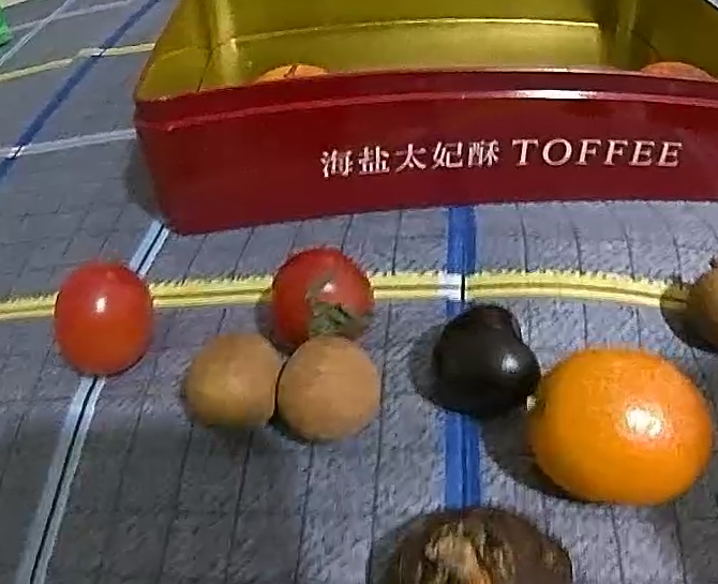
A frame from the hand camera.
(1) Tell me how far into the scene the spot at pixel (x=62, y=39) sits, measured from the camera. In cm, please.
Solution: about 41.2 centimetres
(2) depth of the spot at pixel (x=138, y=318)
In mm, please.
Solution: about 171 millimetres
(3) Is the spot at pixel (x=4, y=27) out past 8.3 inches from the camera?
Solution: yes
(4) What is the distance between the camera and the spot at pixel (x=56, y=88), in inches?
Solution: about 13.4 inches
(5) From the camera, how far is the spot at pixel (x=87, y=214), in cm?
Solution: about 24.0 centimetres
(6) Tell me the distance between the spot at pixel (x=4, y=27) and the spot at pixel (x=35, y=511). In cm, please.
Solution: about 42.8 centimetres
